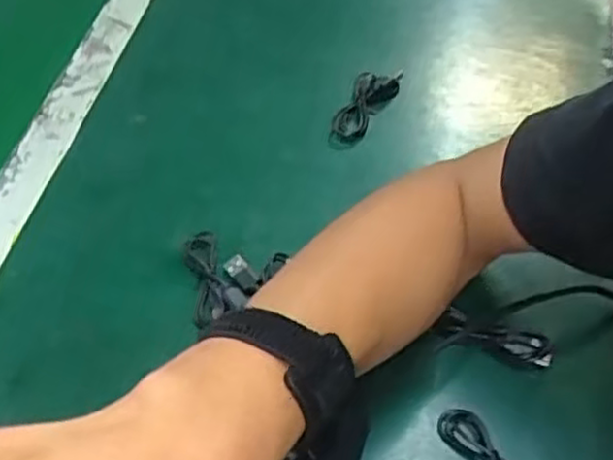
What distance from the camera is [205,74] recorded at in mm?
593

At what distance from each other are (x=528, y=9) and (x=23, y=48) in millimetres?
1030

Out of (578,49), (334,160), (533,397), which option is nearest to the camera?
(533,397)

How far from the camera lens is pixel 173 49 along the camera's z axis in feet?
2.045

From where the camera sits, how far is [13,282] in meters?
0.482

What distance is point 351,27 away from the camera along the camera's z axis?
0.621 metres

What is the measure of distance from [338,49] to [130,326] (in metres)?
0.286

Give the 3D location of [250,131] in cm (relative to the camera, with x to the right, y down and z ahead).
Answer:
(-4.0, -6.8, 54.5)

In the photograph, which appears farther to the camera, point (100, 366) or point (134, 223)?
point (134, 223)

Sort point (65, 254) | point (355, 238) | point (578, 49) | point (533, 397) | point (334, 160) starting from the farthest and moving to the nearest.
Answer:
point (578, 49) > point (334, 160) > point (65, 254) > point (533, 397) > point (355, 238)

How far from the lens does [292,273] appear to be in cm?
34.1

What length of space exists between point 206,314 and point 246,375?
180 mm

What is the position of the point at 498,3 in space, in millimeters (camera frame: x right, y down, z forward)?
(162, -188, 658)

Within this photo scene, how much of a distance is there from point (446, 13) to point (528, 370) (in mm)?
344

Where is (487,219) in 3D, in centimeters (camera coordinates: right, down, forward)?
(9.0, -0.4, 37.4)

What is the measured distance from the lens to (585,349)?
0.423 meters

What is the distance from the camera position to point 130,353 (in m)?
0.426

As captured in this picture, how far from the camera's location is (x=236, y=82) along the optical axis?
58.3 centimetres

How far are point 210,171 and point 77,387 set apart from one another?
0.182 m

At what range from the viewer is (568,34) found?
2.051 feet

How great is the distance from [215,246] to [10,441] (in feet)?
0.859

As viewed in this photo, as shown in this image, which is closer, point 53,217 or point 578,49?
point 53,217

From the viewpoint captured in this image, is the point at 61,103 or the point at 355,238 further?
the point at 61,103
